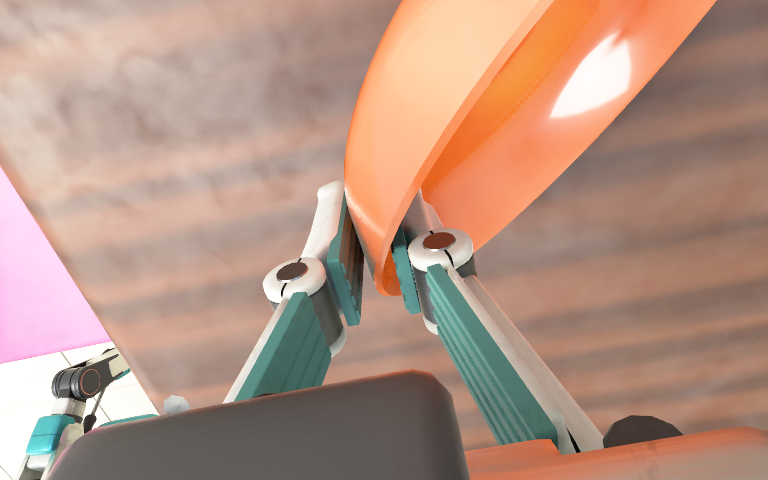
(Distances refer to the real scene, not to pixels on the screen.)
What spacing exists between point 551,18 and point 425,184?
88 millimetres

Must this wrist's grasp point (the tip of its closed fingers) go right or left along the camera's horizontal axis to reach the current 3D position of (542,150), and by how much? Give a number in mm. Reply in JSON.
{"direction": "right", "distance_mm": 86}

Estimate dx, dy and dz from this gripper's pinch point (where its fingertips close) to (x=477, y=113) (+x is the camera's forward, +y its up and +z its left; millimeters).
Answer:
(51, 52, -47)

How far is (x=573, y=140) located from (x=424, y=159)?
179 mm

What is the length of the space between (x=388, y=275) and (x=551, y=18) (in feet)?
0.432

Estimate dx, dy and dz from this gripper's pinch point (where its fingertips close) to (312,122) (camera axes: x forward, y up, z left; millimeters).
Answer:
(84, 56, 34)

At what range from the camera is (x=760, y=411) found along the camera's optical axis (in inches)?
14.83

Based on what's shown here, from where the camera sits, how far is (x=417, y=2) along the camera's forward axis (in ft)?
0.339

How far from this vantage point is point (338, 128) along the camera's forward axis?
259mm

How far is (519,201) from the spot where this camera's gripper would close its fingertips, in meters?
0.110

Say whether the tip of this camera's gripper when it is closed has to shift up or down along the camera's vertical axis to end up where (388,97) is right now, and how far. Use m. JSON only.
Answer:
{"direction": "up", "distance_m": 0.026}

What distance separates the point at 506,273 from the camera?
307 mm

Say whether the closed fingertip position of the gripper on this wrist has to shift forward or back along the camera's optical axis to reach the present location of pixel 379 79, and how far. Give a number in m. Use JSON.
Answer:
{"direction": "back", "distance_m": 0.060}

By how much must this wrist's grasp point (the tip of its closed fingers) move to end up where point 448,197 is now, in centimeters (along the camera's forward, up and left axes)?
(6.4, 1.5, -3.5)

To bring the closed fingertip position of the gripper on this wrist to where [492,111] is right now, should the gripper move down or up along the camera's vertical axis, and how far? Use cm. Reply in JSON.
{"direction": "up", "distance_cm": 5.5}

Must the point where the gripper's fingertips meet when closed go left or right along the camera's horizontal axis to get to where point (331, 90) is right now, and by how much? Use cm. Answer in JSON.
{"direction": "left", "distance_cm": 2.4}

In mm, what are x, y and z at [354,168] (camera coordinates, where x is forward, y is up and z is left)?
(130, 19, 8)

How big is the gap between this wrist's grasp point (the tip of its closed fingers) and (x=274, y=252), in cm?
13.7

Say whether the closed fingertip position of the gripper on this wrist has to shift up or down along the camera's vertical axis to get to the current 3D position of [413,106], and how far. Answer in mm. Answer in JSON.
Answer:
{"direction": "up", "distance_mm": 22}

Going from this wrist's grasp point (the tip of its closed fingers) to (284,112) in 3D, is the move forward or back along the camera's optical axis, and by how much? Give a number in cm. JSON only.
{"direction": "forward", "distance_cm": 8.1}
